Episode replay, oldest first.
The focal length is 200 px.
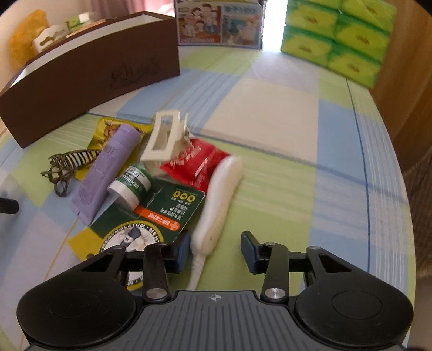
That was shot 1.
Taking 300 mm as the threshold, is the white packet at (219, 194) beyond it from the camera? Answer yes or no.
No.
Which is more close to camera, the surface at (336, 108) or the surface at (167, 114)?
surface at (167, 114)
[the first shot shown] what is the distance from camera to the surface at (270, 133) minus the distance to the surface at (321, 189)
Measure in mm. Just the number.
46
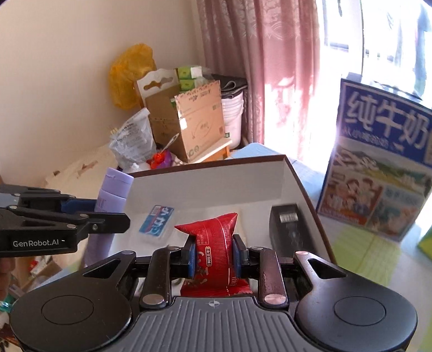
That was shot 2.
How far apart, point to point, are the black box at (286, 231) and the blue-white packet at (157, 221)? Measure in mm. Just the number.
250
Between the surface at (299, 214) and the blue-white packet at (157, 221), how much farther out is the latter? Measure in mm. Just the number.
92
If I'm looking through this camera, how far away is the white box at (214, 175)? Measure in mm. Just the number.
400
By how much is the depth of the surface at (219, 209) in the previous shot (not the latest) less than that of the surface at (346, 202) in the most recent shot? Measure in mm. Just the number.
171
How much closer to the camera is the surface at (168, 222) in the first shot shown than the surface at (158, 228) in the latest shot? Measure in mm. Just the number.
219
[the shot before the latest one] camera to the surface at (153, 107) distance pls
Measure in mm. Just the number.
281
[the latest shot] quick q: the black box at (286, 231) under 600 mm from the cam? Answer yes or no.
Yes.
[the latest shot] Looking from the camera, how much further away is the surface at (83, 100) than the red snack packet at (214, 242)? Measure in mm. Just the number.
1142
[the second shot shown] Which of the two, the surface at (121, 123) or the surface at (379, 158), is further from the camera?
surface at (121, 123)
